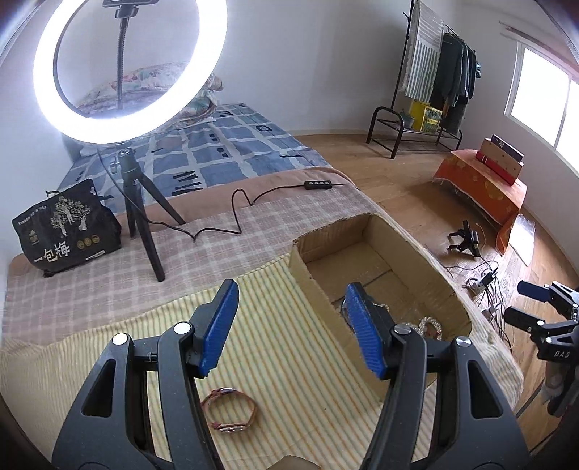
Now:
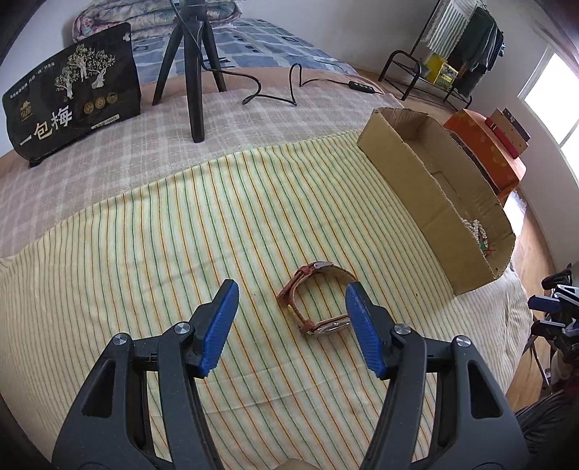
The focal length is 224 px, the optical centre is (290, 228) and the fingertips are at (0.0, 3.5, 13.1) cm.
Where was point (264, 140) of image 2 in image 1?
[204, 282]
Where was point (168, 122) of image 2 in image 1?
[138, 261]
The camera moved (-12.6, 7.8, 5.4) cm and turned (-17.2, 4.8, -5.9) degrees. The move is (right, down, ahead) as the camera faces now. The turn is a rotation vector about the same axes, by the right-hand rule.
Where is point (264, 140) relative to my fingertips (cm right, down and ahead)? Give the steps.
In image 1: (204, 282)
Lens distortion: too large to triangulate
Depth: about 25.2 cm
Right of the camera: about -3.1 cm
Down from the camera: about -10.5 cm
From the fingertips = (right, down, depth) - fingertips = (-3.1, -10.5, 25.2) - (0.0, 3.5, 13.1) = (-3.1, -14.0, 12.1) cm
Between the fingers? no
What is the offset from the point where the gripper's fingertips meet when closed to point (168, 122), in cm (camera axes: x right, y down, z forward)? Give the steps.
In image 1: (138, 261)
Lens distortion: too large to triangulate
Depth: about 24.0 cm
Right of the camera: about -16.2 cm
Down from the camera: about -14.1 cm
From the fingertips = (right, down, depth) - fingertips = (-16.2, -14.1, 24.0) - (0.0, 3.5, 13.1) = (-16.2, -17.6, 10.9) cm
Between the fingers? no
